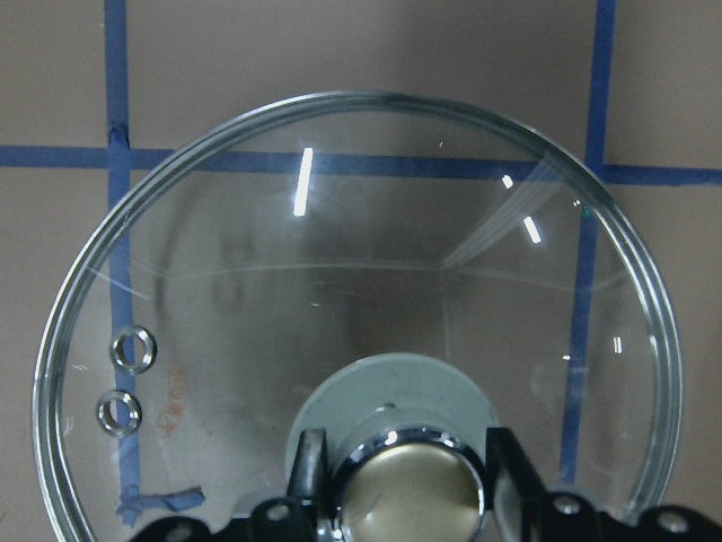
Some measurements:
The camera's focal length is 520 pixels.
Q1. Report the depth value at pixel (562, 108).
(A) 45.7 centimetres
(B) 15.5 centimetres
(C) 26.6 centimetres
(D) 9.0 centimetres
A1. C

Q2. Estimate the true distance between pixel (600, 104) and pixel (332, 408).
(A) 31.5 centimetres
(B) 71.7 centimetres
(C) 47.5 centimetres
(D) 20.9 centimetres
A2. D

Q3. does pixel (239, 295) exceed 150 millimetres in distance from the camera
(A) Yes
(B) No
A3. A

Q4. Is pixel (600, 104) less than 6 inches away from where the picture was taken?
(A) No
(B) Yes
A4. A

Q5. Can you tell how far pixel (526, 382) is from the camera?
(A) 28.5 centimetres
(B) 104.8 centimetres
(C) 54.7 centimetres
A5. A

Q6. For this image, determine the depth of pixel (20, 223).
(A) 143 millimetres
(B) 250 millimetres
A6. B

